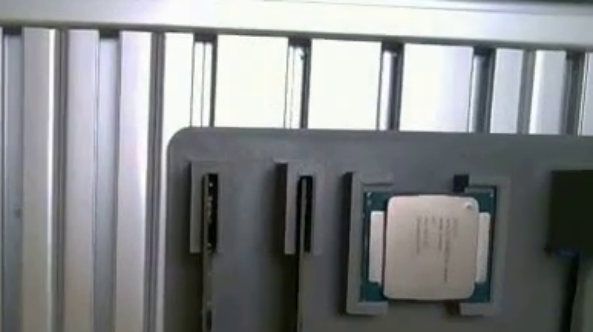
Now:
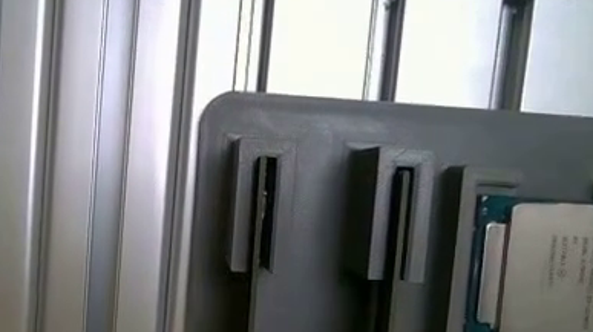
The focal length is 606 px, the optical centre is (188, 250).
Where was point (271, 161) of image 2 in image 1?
[213, 176]
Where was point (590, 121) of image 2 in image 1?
[442, 135]
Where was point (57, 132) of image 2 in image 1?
[66, 160]
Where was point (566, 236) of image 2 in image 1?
[426, 218]
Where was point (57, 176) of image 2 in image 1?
[68, 192]
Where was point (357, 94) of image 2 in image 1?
[279, 123]
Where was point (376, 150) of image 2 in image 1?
[286, 165]
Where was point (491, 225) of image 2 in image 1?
[374, 213]
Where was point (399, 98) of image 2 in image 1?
[309, 124]
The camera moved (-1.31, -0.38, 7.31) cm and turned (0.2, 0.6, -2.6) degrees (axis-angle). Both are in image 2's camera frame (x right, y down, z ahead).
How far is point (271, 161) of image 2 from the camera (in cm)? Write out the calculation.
Same point in image 1: (213, 176)
Lens distortion: small
With the camera's turn undone = (213, 176) rotated by (-0.2, -0.6, 2.6) degrees = (210, 179)
Shift in x = 210 - 271 = -61 px
Pixels from centre = 210 - 188 = 22 px
Depth = (focal length * move right - pixels from centre * move ahead) / shift = (606 * (-1.31) - 22 * 7.31) / (-61) = (-793.86 - 160.82) / (-61) = -954.68 / (-61) = 15.7 cm
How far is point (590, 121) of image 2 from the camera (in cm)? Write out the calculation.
Same point in image 1: (442, 135)
Lens distortion: small
With the camera's turn undone = (442, 135) rotated by (-0.2, -0.6, 2.6) degrees = (439, 149)
Shift in x = 439 - 590 = -151 px
Pixels from centre = 439 - 188 = 251 px
Depth = (focal length * move right - pixels from centre * move ahead) / shift = (606 * (-1.31) - 251 * 7.31) / (-151) = (-793.86 - 1834.81) / (-151) = -2628.67 / (-151) = 17.4 cm
